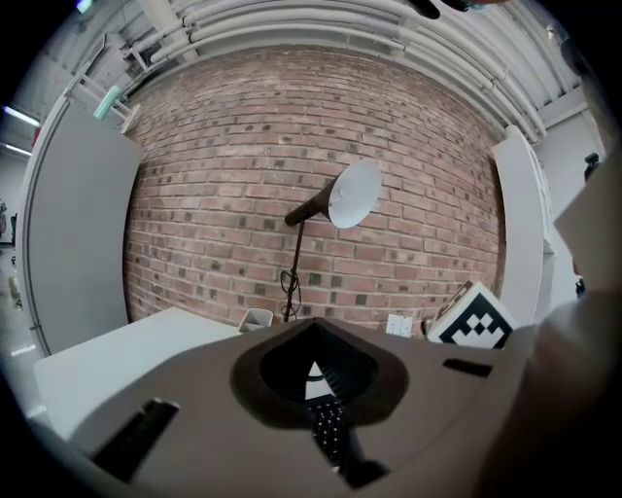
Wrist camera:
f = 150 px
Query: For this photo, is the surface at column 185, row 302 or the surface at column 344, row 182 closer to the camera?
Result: surface at column 344, row 182
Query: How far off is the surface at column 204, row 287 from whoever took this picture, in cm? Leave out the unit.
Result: 49.5
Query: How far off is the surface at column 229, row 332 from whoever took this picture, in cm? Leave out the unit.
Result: 44.6
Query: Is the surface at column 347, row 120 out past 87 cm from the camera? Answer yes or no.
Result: No.
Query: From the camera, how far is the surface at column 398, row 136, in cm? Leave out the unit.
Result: 52.1
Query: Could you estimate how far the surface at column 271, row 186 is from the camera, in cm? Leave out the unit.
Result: 50.3
